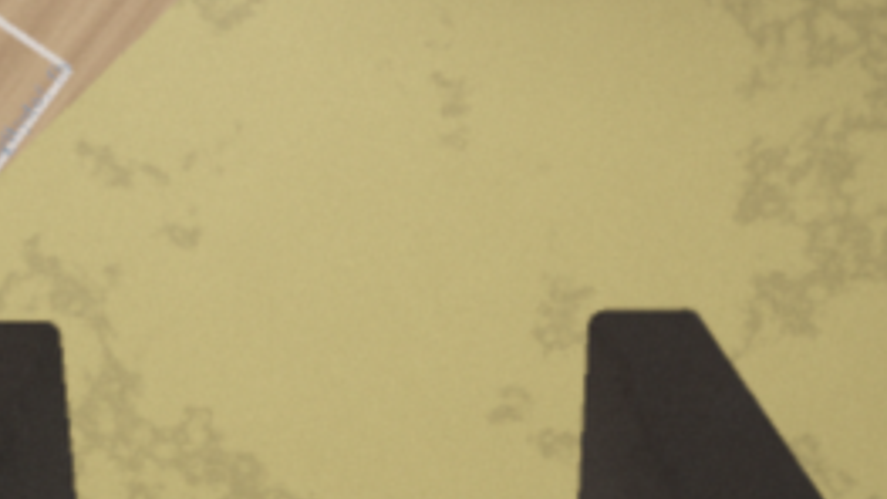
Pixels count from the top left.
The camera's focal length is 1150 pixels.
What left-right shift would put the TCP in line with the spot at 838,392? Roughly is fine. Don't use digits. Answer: one hundred fifty-seven millimetres to the right
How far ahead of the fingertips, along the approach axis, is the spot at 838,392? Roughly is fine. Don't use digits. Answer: two hundred eight millimetres
